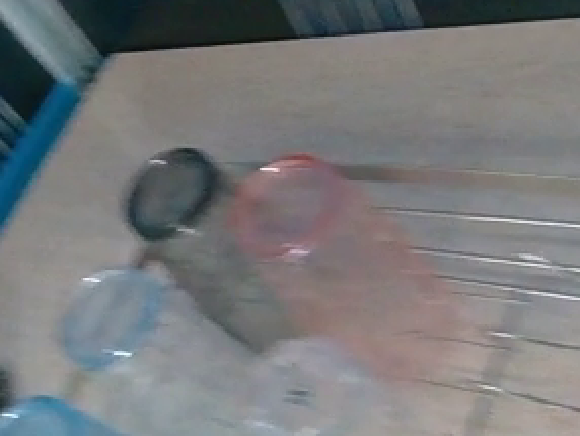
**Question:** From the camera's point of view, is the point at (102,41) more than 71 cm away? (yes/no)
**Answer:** Yes

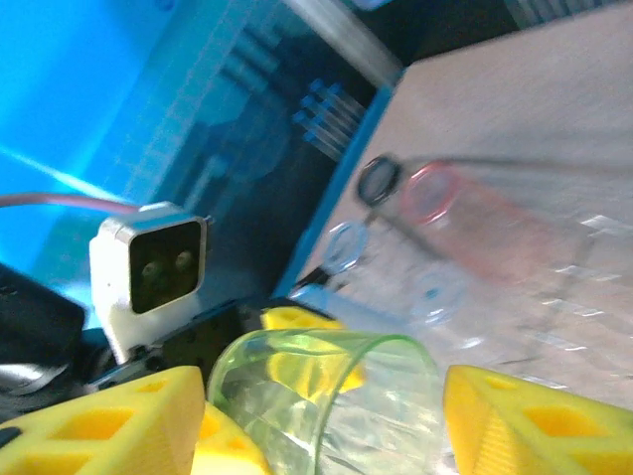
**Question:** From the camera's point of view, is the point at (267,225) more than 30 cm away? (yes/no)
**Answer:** Yes

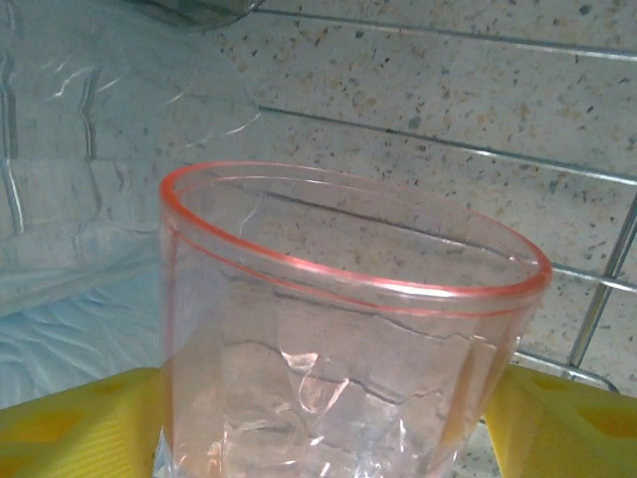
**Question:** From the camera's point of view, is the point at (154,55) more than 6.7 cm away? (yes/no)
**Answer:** Yes

